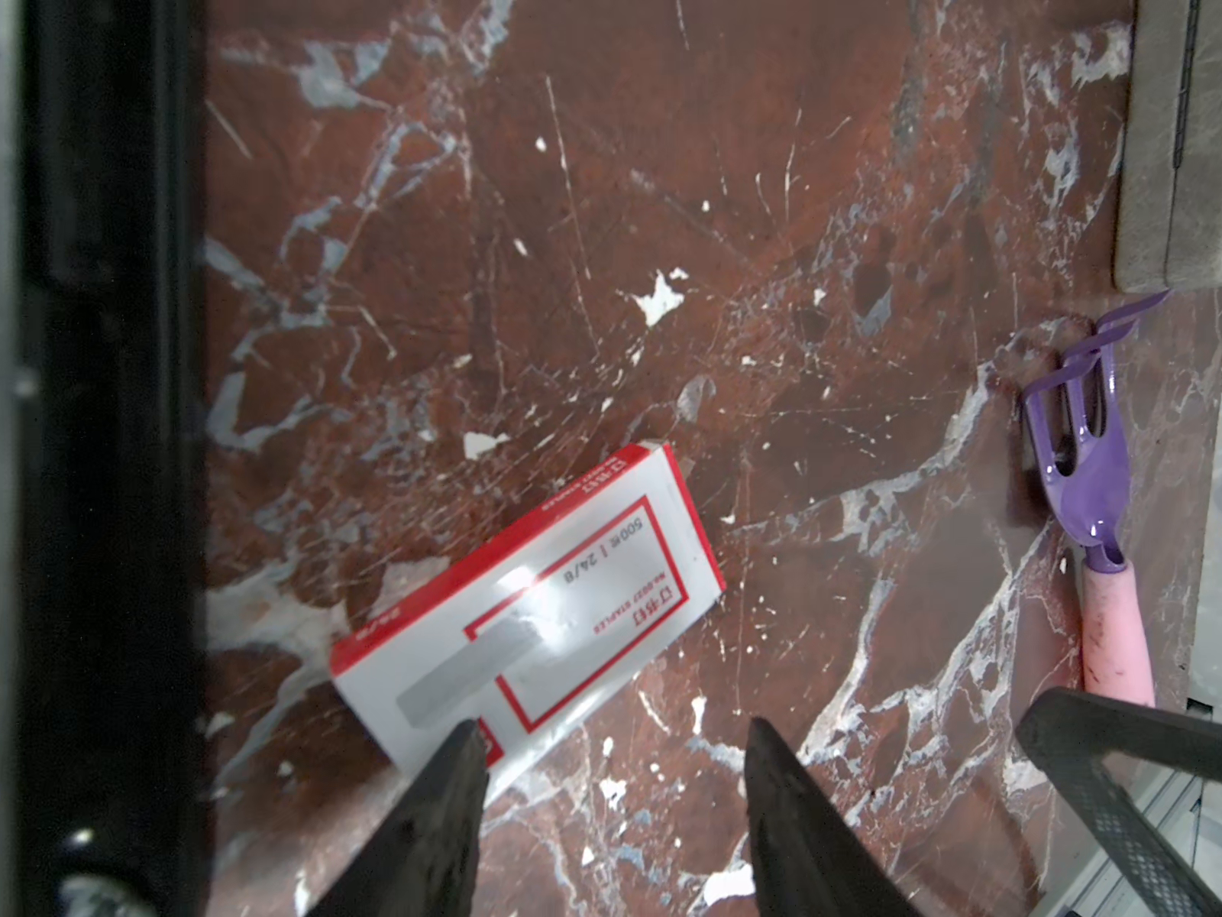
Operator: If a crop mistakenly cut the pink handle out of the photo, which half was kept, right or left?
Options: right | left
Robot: left
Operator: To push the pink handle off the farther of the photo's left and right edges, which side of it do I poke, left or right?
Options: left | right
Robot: right
